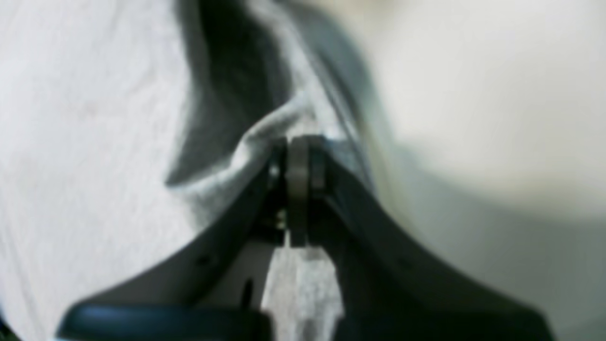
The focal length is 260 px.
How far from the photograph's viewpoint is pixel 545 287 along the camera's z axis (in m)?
0.08

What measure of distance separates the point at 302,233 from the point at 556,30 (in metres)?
0.10

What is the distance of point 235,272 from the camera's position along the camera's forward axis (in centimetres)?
6.1

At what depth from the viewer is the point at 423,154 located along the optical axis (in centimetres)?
8.9

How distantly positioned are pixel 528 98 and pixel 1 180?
0.38 metres

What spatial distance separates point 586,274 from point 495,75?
0.216 ft

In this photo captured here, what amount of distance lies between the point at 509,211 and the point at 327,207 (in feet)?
0.19

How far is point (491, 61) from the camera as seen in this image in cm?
7.8

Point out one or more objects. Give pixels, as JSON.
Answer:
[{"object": "t-shirt", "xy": [71, 142]}]

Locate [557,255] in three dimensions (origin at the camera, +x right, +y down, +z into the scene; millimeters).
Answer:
(78, 26, 78)

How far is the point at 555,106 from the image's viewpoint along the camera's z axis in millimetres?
73

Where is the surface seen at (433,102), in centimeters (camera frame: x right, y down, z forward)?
(4.3, -2.3, 8.6)

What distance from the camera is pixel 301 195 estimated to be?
92mm

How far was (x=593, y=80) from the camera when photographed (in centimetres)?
6.9

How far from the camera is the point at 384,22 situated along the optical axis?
8.8 centimetres
